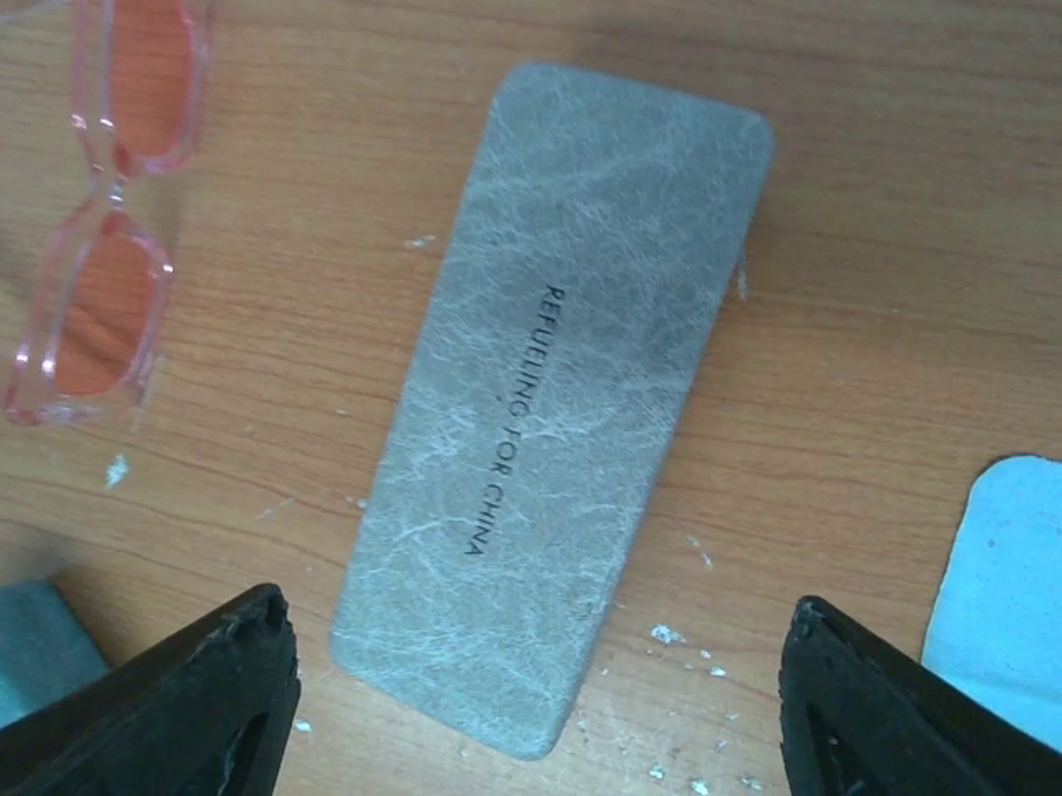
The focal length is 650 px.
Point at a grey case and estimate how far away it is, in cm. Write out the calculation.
Location: (614, 189)
Edges: (443, 721), (646, 84)
Span in the image = sqrt((646 - 443)^2 + (721 - 84)^2) = 669 px
Real span ≈ 15.7 cm
Depth = focal length * real span / span in the image = 650 * 15.7 / 669 = 15.3 cm
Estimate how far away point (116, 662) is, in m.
0.23
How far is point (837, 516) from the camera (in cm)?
16.8
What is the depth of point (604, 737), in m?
0.19
